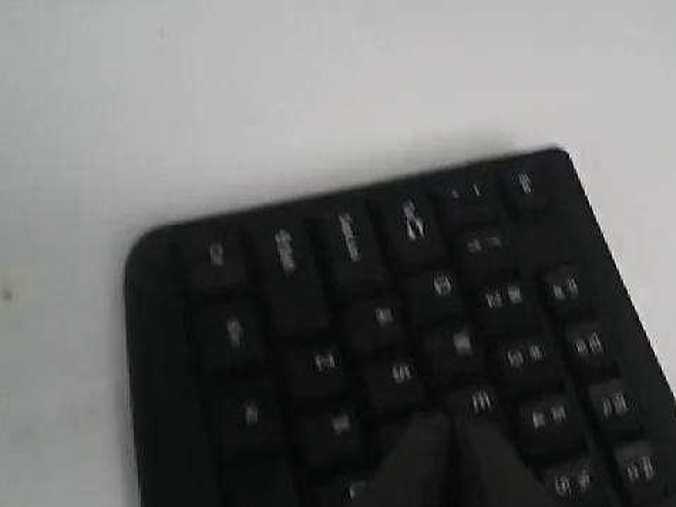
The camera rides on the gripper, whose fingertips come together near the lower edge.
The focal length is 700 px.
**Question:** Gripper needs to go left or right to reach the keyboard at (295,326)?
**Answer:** left

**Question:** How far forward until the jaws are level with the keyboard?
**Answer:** ~0.077 metres

